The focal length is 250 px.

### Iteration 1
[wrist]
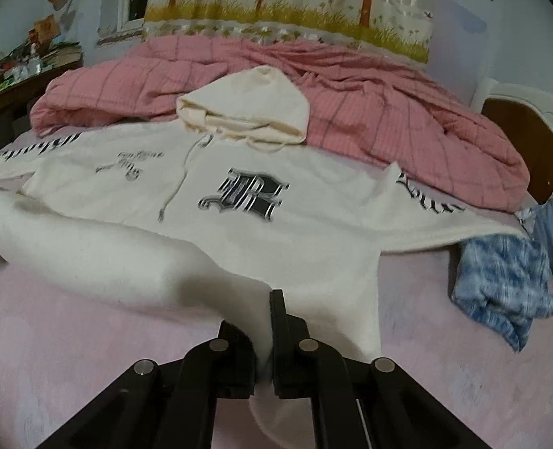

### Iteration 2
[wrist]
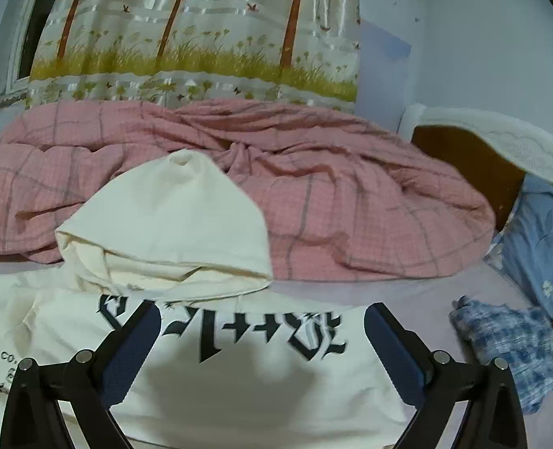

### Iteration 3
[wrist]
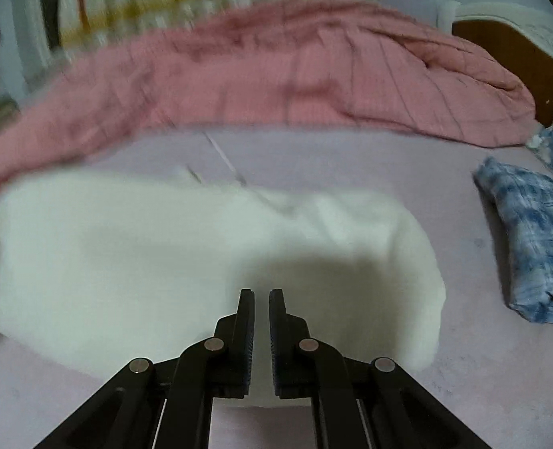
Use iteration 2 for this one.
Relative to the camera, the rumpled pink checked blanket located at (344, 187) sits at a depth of 40 cm.
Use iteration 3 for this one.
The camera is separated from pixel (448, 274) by 19 cm.
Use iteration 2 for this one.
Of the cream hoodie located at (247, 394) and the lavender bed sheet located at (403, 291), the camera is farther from the lavender bed sheet.
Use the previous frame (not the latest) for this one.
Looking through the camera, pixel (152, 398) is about 17 cm away.
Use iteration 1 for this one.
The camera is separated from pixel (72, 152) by 39 cm.
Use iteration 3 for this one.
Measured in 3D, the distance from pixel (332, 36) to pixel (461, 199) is 35 cm.
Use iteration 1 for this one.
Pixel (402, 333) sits 22 cm from the camera.
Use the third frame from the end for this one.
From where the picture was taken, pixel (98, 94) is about 45 cm away.
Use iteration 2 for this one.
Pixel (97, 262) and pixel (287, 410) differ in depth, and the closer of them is pixel (287, 410).
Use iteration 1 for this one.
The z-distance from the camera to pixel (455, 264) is 32 cm.
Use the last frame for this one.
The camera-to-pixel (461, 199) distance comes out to 26 cm.
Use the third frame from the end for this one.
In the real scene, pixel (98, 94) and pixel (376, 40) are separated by 110 cm, point to point.
